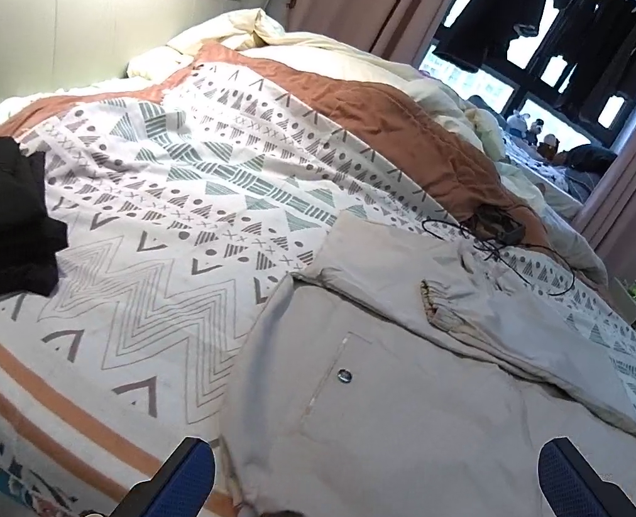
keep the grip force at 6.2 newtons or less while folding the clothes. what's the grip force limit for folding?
6.2 newtons

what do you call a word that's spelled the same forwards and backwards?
a palindrome

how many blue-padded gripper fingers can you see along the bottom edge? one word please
two

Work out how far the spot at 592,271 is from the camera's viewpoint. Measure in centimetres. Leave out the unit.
123.4

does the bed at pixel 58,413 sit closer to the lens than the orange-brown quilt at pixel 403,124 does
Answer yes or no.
yes

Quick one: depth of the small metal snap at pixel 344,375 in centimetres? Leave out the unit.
35.7

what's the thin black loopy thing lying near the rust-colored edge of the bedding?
it looks like a black cable or cord.

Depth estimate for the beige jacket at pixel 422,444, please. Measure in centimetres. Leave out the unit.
31.1

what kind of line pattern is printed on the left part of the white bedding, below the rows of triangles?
thin grey zigzag lines

